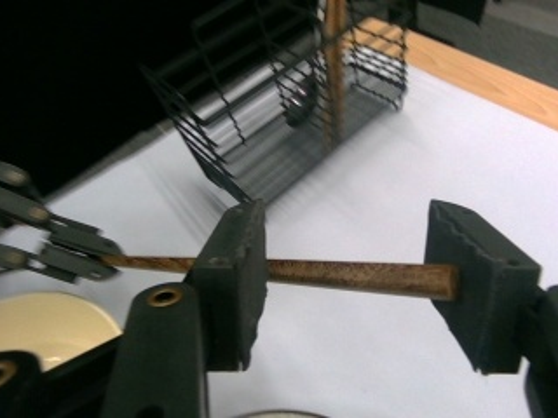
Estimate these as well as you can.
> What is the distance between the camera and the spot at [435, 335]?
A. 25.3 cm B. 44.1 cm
A
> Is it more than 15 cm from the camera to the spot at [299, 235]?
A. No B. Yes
B
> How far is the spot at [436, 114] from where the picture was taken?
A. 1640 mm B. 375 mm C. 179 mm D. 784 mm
B
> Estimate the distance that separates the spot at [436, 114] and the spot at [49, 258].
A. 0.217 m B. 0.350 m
B
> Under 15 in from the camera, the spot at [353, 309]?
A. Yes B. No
A
